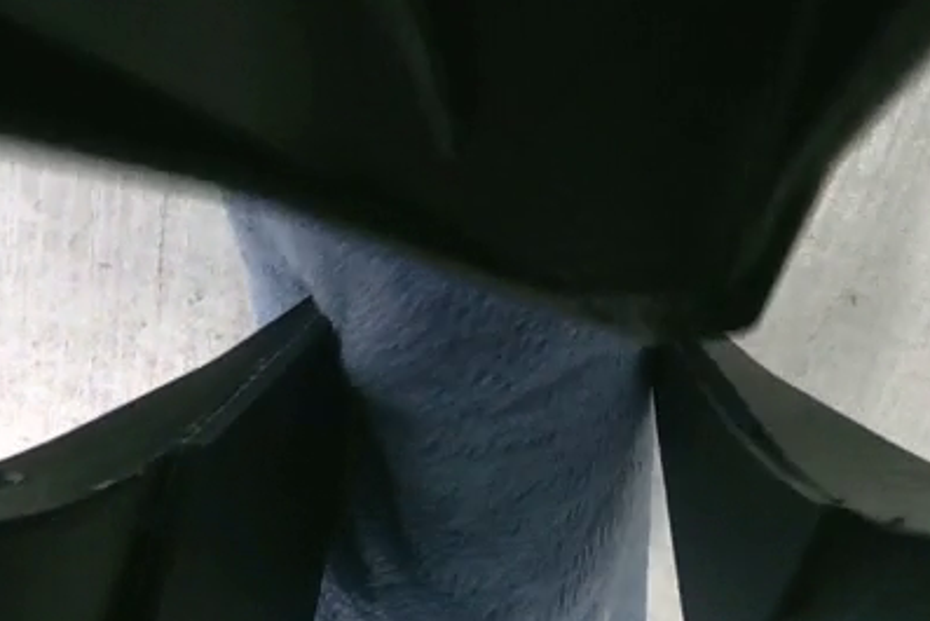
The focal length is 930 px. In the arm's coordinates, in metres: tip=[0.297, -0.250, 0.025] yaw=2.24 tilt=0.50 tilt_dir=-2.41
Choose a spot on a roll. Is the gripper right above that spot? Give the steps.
Roll: at (481, 551)
Where the gripper would land: (503, 315)
Offset right in the image ≈ -0.001 m
Offset up in the image ≈ -0.022 m
Image right, in the arm's axes = (cos(yaw), sin(yaw)) = (cos(2.24), sin(2.24)) = (-0.620, 0.784)
Image up, in the arm's axes = (-sin(yaw), cos(yaw)) = (-0.784, -0.620)
Move = offset right × image right + offset up × image up = -0.001 × (-0.620, 0.784) + (-0.022) × (-0.784, -0.620) = (0.018, 0.013) m
Goal = tip + move = (0.297, -0.250) + (0.018, 0.013) = (0.315, -0.237) m
Distance to move = √(0.018² + 0.013²) = 0.022 m
Lined up (within 0.02 m)? 0.022 ≥ 0.02, so no
